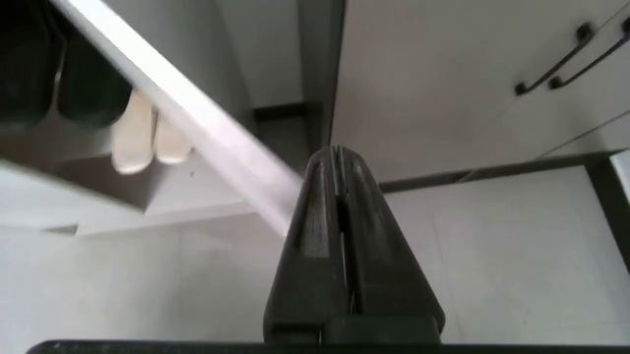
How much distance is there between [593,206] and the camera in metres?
1.051

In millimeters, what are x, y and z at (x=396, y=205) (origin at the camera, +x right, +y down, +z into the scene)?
(258, 94, 1036)

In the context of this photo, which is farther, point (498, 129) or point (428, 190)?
point (428, 190)

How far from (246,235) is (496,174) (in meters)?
0.814

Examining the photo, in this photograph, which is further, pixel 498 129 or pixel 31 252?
pixel 31 252

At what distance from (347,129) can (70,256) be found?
0.985 m

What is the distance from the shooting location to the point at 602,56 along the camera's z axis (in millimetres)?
455

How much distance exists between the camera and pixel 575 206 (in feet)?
3.443

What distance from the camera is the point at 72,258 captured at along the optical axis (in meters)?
0.994

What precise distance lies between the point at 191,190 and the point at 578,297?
1184 millimetres

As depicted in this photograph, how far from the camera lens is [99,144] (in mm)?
652

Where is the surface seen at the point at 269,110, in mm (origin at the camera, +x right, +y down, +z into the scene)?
(-146, -209, 1044)

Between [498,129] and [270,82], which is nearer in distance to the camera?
[498,129]

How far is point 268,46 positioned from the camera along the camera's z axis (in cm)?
77.2

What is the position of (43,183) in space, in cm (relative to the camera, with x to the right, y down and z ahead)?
(-47.0, 1.4, 55.9)

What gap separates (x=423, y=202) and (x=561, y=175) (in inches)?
18.53

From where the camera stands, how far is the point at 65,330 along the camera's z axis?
943 mm

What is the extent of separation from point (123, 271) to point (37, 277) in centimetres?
26.1

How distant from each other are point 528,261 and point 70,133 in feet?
4.120

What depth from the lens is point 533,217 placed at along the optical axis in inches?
40.89

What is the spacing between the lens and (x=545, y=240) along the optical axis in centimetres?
102.2
